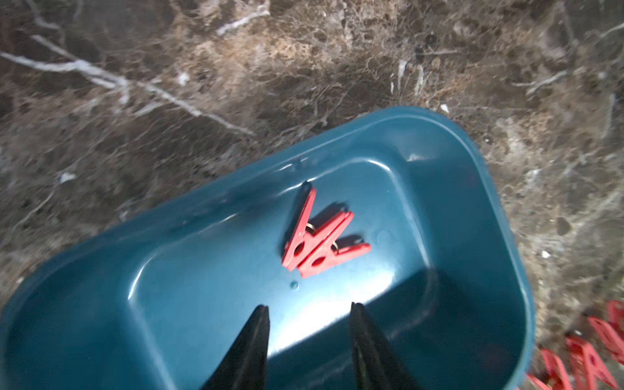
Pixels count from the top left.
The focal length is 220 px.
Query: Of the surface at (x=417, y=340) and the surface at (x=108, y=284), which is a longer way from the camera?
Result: surface at (x=417, y=340)
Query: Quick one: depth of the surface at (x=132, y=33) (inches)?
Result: 6.1
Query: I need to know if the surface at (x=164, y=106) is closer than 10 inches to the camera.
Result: Yes.
